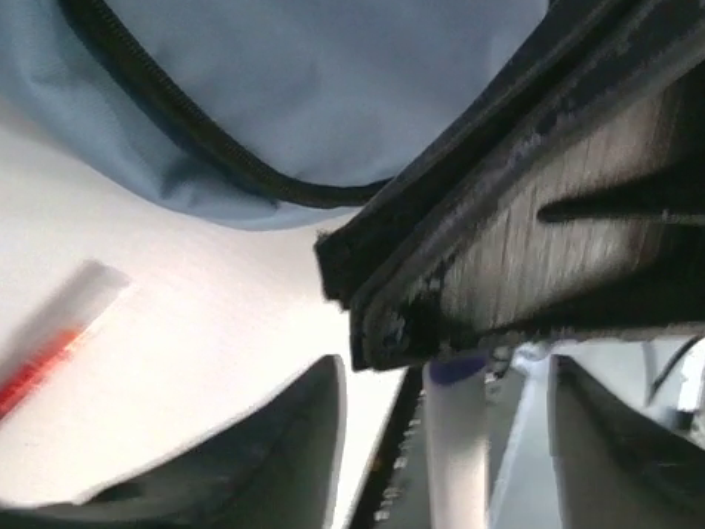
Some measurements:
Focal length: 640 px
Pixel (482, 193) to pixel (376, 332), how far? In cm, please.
2.8 cm.
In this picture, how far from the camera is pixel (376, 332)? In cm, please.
10.4 cm.
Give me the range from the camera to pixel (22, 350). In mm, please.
258 mm.
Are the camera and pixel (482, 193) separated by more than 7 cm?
Yes.
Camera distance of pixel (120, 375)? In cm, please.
28.3 cm.
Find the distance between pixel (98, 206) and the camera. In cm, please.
27.6 cm.
